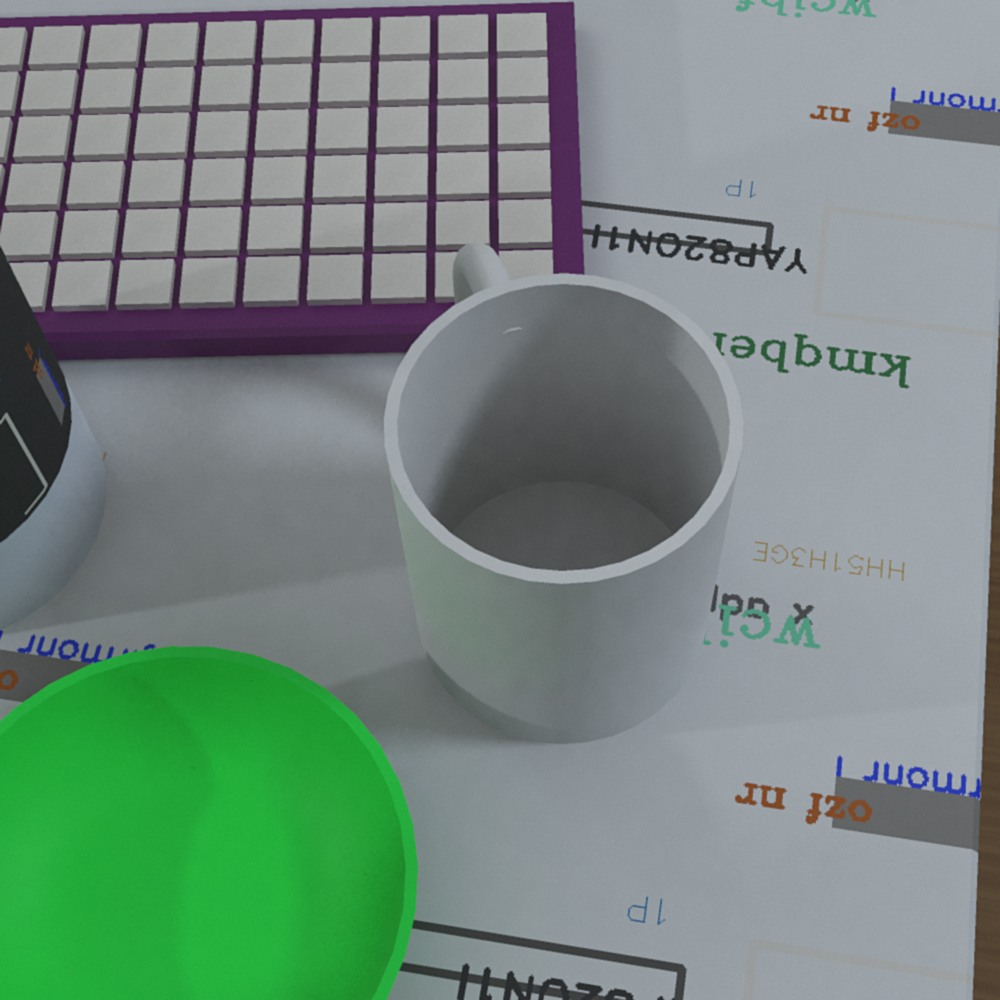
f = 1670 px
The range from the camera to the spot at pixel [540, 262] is 50 centimeters.
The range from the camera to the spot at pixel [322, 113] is 53 centimeters.
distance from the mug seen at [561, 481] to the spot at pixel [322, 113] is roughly 15 centimeters
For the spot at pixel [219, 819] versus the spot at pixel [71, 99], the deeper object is the spot at pixel [71, 99].
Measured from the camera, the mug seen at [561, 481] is 48 centimeters away.
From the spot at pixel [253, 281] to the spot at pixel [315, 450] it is 5 centimeters.
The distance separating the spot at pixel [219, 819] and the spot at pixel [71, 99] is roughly 24 centimeters.
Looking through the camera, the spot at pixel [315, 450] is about 49 centimeters away.
